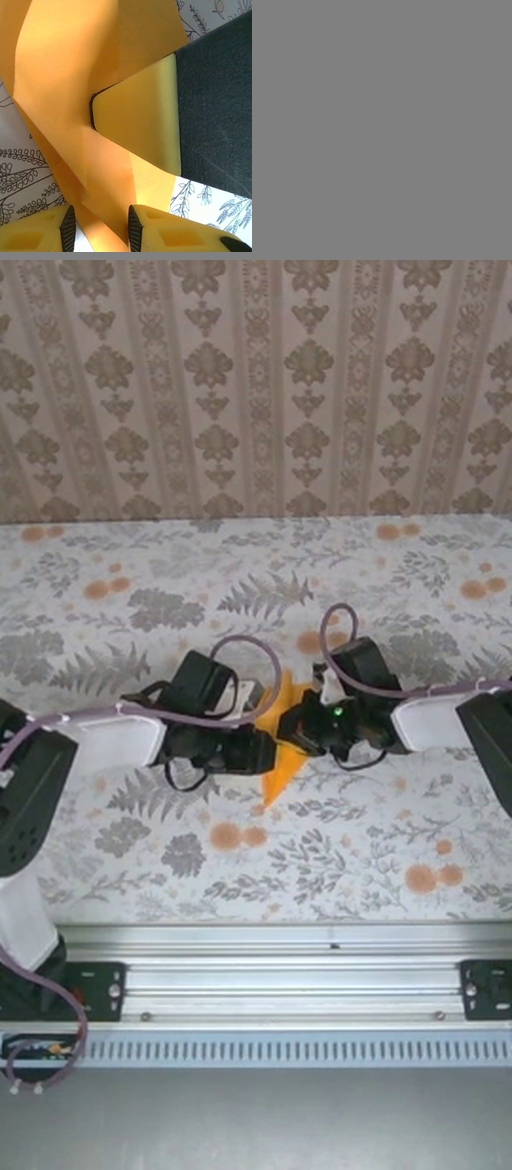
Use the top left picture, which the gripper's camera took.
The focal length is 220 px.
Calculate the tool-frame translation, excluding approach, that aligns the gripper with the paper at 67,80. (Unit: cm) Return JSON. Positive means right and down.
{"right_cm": -1.4, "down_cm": -5.2}

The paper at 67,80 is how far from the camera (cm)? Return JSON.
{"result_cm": 8.9}

